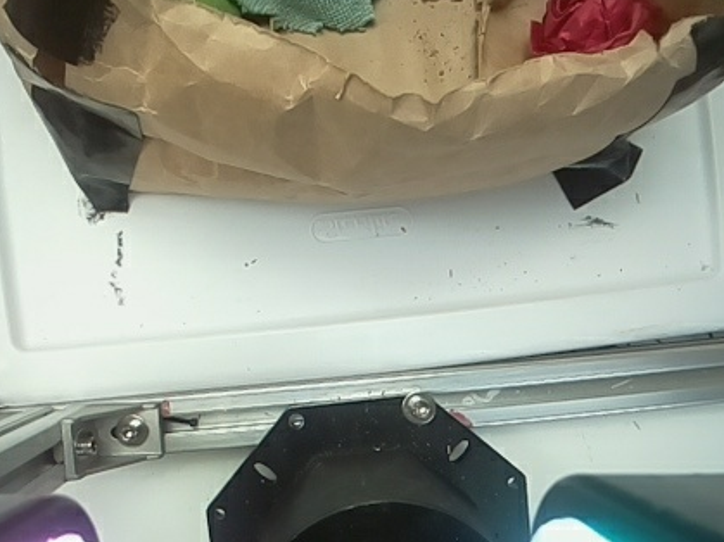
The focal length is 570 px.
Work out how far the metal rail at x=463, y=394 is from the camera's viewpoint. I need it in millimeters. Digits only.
306
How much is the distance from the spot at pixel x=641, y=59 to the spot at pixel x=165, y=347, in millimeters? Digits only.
247
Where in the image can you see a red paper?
x=600, y=16
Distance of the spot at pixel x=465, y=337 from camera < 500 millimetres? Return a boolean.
true
